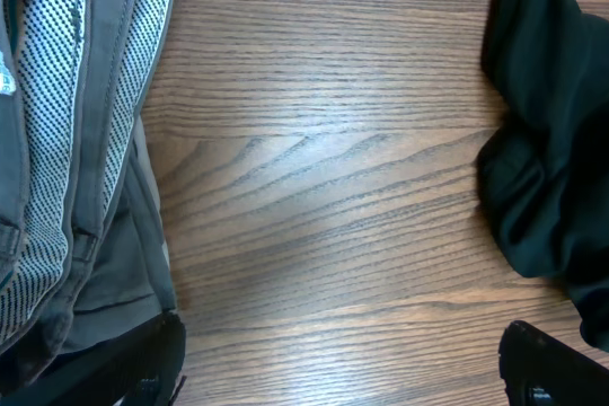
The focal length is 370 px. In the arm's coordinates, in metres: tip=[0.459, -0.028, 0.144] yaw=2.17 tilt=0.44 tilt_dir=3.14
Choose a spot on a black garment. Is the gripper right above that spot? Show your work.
Black garment: pixel (590, 162)
Going straight down, the gripper lands at: (284, 233)
Error right in the picture ~ 0.187 m
Error up in the picture ~ 0.048 m
Picture right, in the arm's axes = (cos(yaw), sin(yaw)) = (cos(2.17), sin(2.17)) = (-0.564, 0.826)
Picture up, in the arm's axes = (-sin(yaw), cos(yaw)) = (-0.826, -0.564)
Move = error right * picture right + error up * picture up = 0.187 * (-0.564, 0.826) + 0.048 * (-0.826, -0.564) = (-0.145, 0.127) m
Goal = tip + move = (0.459, -0.028) + (-0.145, 0.127) = (0.314, 0.099) m
Length of the move = sqrt((-0.145)**2 + 0.127**2) = 0.193 m
Lined up (within 0.02 m)? 0.193 >= 0.02, so no
